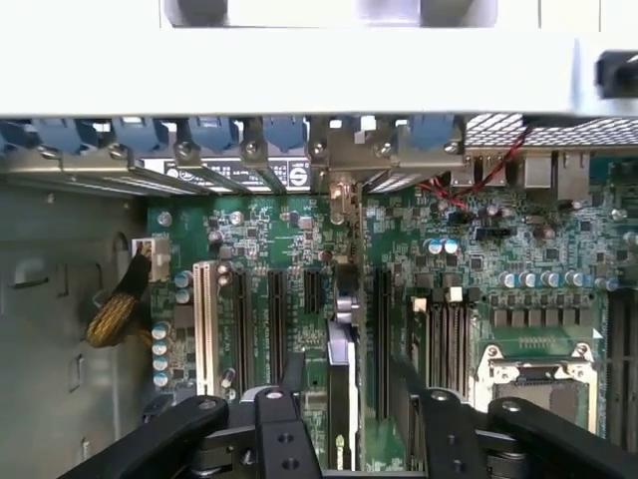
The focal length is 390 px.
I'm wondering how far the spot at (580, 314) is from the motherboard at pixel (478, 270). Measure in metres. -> 0.066 metres
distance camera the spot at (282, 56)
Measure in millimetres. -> 76 millimetres
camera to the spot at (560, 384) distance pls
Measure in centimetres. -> 23.5 centimetres
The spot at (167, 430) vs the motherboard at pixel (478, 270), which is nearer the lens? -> the spot at (167, 430)
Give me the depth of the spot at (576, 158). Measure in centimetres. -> 20.1 centimetres
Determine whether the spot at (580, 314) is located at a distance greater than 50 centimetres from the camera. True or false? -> false
